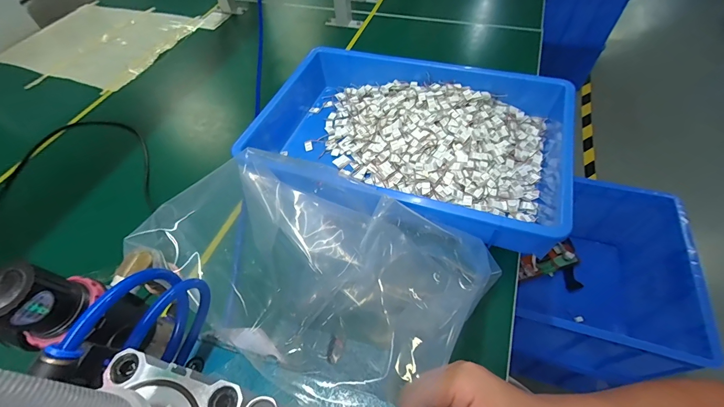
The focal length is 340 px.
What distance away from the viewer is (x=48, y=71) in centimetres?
77.1

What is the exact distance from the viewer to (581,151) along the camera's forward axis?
1.526 metres

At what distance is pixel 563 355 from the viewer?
31.26 inches

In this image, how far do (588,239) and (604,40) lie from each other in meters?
1.367

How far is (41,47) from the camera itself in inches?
33.07

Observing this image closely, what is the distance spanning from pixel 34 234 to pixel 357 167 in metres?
0.537

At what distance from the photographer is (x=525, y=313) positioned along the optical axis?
0.700 m

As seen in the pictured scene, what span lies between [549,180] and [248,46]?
0.786m

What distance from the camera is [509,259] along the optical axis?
43.1 cm

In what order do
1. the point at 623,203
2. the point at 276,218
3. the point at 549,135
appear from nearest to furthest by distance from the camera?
1. the point at 276,218
2. the point at 549,135
3. the point at 623,203

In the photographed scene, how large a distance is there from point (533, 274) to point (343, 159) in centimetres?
69.9

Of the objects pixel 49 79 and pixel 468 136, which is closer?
pixel 468 136

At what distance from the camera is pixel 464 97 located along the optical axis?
0.542 m

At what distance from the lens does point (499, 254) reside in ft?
1.434

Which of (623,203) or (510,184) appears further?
(623,203)

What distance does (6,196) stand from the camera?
21.56 inches

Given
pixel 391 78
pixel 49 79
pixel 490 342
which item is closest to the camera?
pixel 490 342

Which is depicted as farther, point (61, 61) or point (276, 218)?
point (61, 61)

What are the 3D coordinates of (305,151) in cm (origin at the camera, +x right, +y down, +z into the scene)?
(-9.4, -8.7, 56.2)

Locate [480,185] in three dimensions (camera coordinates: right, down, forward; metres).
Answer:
(0.166, -0.025, 0.472)

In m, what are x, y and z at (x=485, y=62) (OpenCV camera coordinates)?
(0.337, -0.385, 0.924)

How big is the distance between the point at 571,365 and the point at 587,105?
1400 millimetres

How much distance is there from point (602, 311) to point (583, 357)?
13.56 inches
